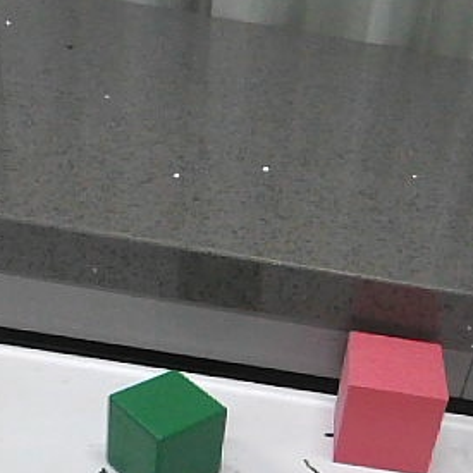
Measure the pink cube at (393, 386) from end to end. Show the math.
Real size ≈ 8.1 cm
Edges: (382, 468), (401, 339)
Size in the image = √((401 − 382)² + (468 − 339)²) = 130 px
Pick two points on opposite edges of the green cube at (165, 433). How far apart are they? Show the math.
Real size ≈ 7.4 cm
Edges: (109, 463), (220, 405)
Size in the image = √((220 − 109)² + (463 − 405)²) = 125 px
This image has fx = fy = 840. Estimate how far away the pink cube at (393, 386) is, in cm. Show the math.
Distance from the camera = focal length × real size / size in the image = 840 × 8.1 / 130 = 52.3 cm
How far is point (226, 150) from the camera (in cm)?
67.1
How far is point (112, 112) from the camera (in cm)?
70.6
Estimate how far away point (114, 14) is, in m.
0.969
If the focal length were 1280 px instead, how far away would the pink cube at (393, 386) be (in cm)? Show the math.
Distance from the camera = focal length × real size / size in the image = 1280 × 8.1 / 130 = 79.8 cm
